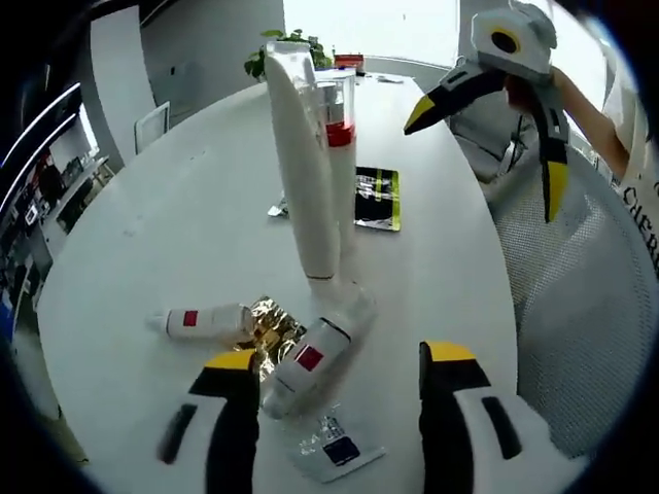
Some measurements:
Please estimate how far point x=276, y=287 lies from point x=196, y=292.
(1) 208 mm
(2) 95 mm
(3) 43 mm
2
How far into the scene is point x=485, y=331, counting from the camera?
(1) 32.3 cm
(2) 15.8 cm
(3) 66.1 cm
2
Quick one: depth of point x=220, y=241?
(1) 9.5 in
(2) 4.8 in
1
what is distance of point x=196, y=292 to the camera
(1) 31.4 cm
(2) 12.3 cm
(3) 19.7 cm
3
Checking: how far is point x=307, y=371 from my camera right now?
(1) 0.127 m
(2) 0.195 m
1
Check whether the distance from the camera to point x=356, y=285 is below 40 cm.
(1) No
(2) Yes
2
